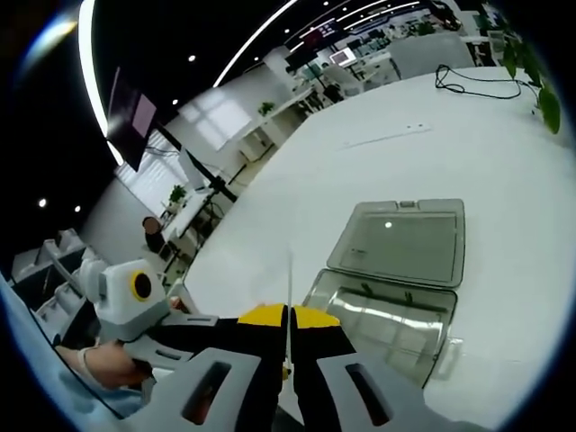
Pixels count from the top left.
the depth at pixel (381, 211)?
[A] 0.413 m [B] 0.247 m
[B] 0.247 m
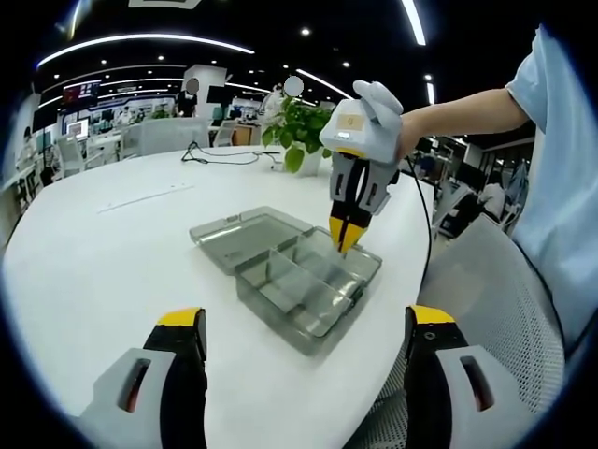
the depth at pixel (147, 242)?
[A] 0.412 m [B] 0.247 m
[B] 0.247 m
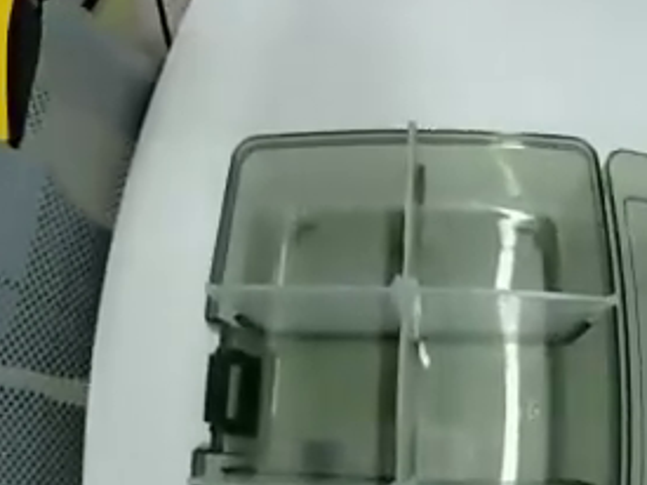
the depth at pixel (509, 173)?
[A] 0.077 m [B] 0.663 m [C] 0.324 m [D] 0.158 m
[D] 0.158 m
